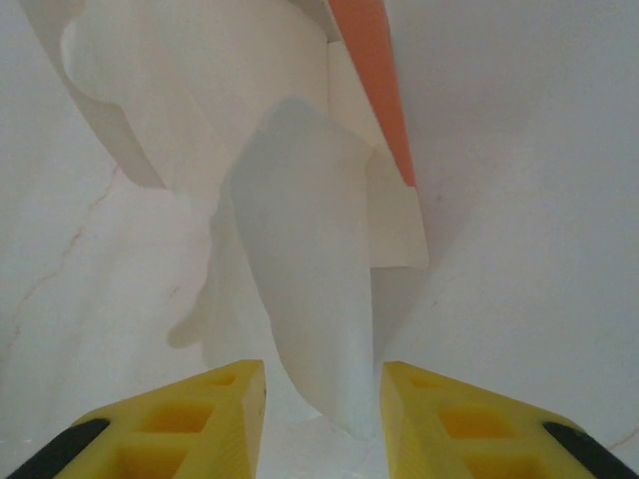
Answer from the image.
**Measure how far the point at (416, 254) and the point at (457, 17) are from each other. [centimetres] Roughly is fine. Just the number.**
10

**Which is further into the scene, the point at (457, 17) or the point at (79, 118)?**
point at (79, 118)

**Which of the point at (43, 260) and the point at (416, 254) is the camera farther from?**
point at (43, 260)

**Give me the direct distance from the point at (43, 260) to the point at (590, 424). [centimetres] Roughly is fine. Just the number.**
27

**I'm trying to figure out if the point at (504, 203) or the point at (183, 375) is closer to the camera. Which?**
point at (504, 203)

